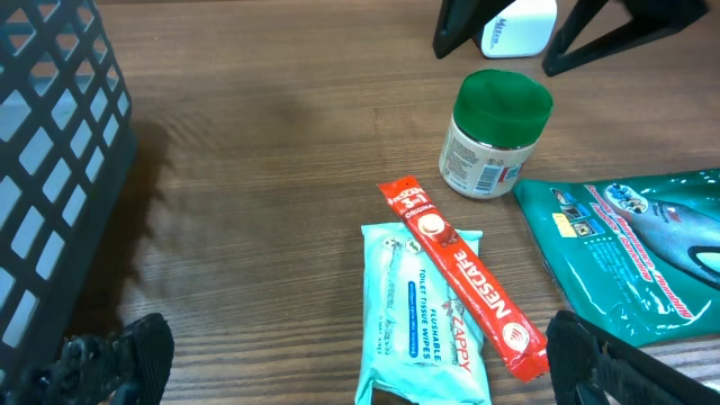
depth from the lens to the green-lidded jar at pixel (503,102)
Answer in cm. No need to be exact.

I'd estimate 25 centimeters.

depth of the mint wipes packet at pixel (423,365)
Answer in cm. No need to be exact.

I'd estimate 19 centimeters.

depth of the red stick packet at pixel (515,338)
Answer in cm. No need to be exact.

I'd estimate 20 centimeters.

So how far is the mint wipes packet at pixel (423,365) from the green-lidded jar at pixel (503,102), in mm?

Around 180 millimeters.

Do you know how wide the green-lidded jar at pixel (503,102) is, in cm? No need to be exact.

Somewhere near 6 centimeters.

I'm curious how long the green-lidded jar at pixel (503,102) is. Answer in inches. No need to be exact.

close to 4 inches

